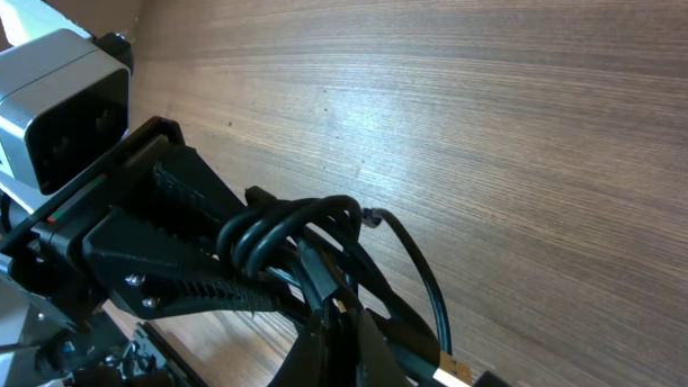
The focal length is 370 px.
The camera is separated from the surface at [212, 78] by 0.63 metres.
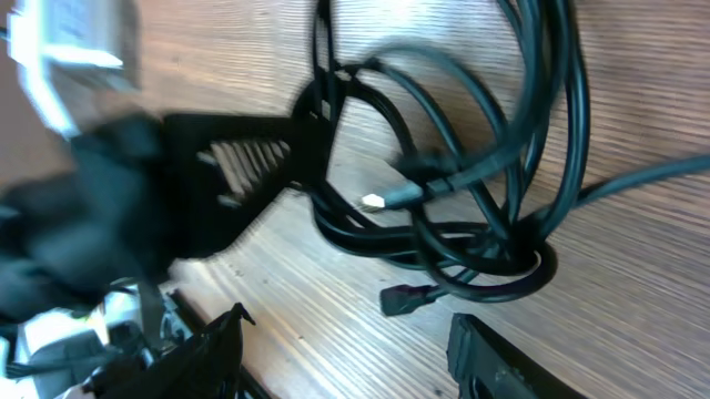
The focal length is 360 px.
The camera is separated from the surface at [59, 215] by 0.13 metres.
